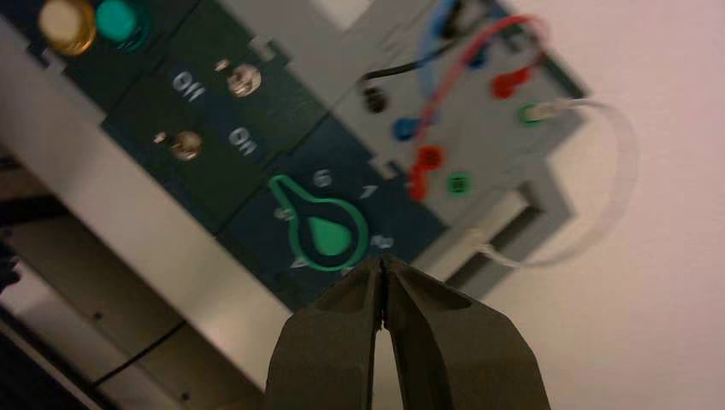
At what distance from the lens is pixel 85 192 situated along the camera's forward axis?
321mm

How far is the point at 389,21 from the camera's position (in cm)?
20.4

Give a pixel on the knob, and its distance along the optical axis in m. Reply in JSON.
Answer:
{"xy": [321, 230], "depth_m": 0.203}

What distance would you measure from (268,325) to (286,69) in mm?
224

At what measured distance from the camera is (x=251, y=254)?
0.229 metres

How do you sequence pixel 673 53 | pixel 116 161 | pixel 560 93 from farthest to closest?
pixel 116 161 > pixel 673 53 > pixel 560 93

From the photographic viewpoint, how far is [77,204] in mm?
323

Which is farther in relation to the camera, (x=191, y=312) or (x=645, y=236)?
(x=191, y=312)

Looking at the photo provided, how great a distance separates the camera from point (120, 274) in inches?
19.25

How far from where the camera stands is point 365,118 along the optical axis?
21.3 centimetres

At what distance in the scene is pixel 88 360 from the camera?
428 millimetres

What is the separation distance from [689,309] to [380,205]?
0.943 ft

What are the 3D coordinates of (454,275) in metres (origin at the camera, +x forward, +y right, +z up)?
(0.239, 0.061, -0.048)

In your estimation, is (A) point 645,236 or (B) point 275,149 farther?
(A) point 645,236

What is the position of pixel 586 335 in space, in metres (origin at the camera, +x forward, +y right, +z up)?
(0.309, 0.193, -0.114)

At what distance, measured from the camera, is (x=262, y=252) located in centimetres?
22.8

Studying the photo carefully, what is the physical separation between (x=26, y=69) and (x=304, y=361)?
1.283 ft

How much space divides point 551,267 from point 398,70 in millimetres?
212
